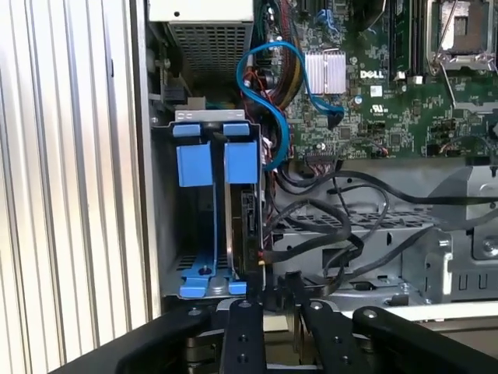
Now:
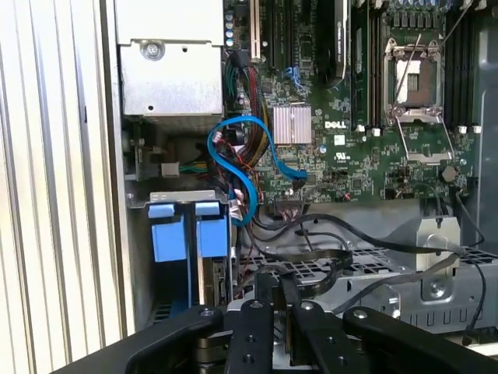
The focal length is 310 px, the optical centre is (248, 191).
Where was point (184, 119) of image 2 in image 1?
[212, 35]
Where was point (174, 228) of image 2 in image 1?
[200, 151]
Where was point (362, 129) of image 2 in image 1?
[402, 76]
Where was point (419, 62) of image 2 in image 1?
[467, 4]
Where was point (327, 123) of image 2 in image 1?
[362, 72]
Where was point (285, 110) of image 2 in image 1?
[317, 57]
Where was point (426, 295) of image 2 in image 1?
[477, 254]
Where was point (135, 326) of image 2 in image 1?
[158, 255]
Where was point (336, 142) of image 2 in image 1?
[373, 94]
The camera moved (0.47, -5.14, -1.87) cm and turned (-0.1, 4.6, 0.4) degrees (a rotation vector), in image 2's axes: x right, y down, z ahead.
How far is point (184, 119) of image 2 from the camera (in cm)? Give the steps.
Same point in image 1: (212, 35)
Lens distortion: small
With the camera's turn undone = (212, 35) rotated by (0.1, -4.6, -0.4) degrees = (185, 33)
Parallax in y = 33 - 119 = -86 px
Pixels from centre = 33 - 191 = -158 px
Depth = (focal length * move down - pixels from centre * move ahead) / parallax = (310 * (-5.14) - (-158) * (-1.87)) / (-86) = (-1593.4 - 295.46) / (-86) = -1888.86 / (-86) = 22.0 cm
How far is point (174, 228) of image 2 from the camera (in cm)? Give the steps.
Same point in image 1: (200, 151)
Lens distortion: small
With the camera's turn undone = (200, 151) rotated by (0.1, -4.6, -0.4) degrees = (174, 150)
Parallax in y = 150 - 228 = -78 px
Pixels from centre = 150 - 191 = -41 px
Depth = (focal length * move down - pixels from centre * move ahead) / parallax = (310 * (-5.14) - (-41) * (-1.87)) / (-78) = (-1593.4 - 76.67) / (-78) = -1670.07 / (-78) = 21.4 cm
